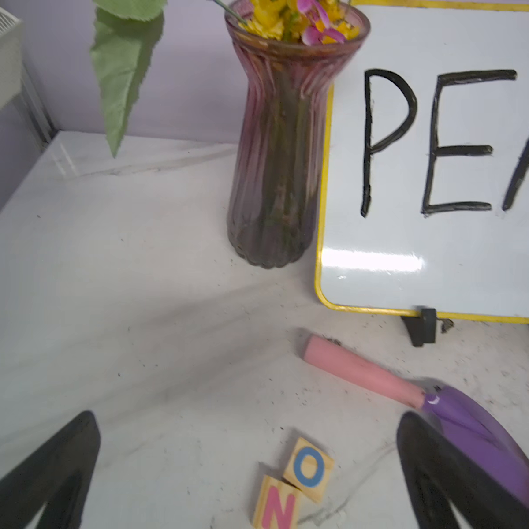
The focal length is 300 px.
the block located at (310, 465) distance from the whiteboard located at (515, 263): 26.4 centimetres
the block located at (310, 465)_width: 3.2 centimetres
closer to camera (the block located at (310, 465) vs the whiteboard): the block
